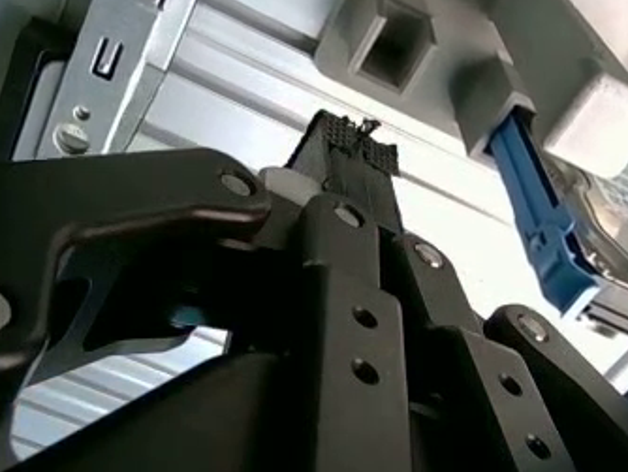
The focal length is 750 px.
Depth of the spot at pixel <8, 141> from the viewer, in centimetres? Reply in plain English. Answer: The spot at pixel <8, 141> lies at roughly 20.2 cm from the camera.
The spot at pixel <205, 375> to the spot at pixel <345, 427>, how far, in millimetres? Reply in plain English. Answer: As the crow flies, the spot at pixel <205, 375> to the spot at pixel <345, 427> is 18 mm.
